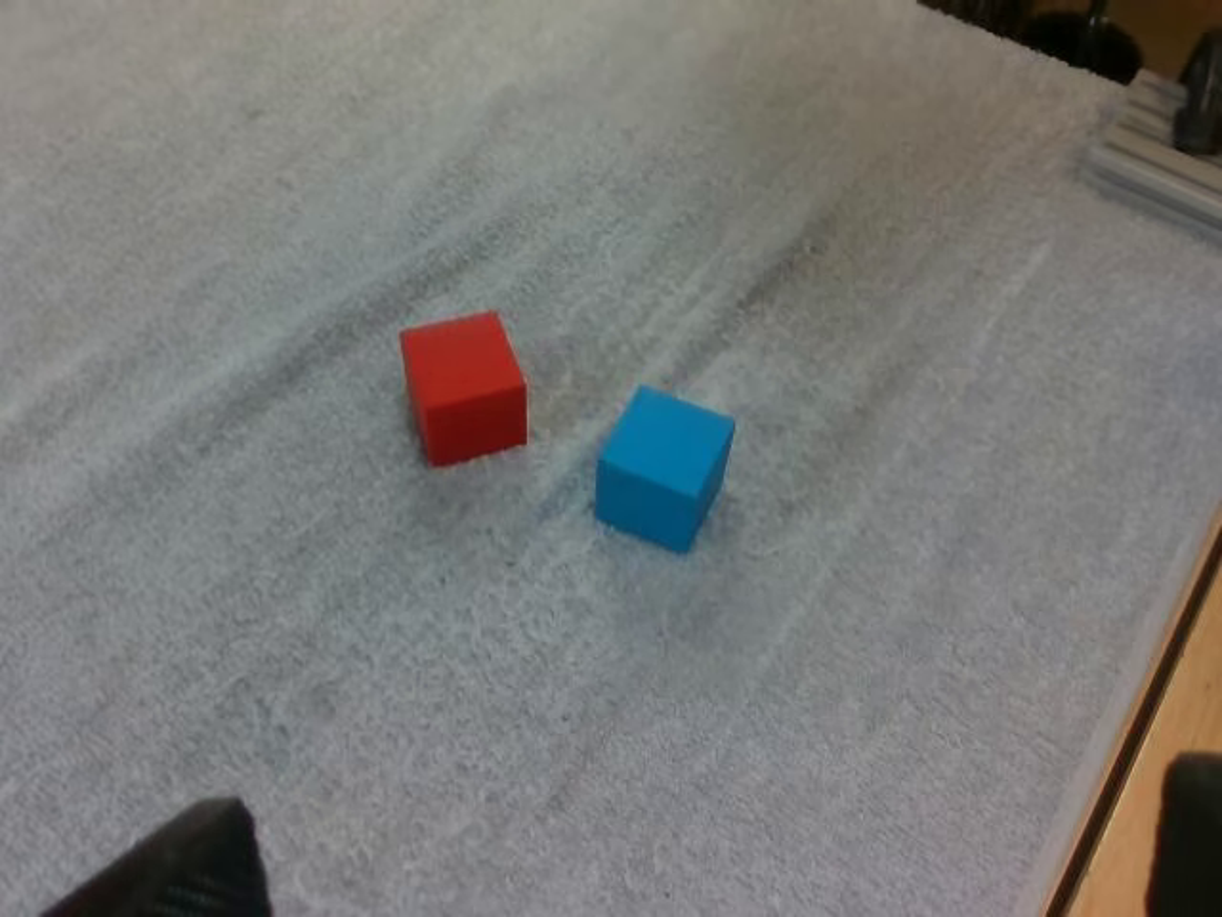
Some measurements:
Suppose the blue cube at column 663, row 457 and the red cube at column 461, row 363 swapped spots. In the image, which side of the red cube at column 461, row 363 would the blue cube at column 663, row 457 then be on: right or left?
left
From the camera's view, would pushing the blue cube at column 663, row 457 on its right side make it slide toward the red cube at column 461, row 363?
yes
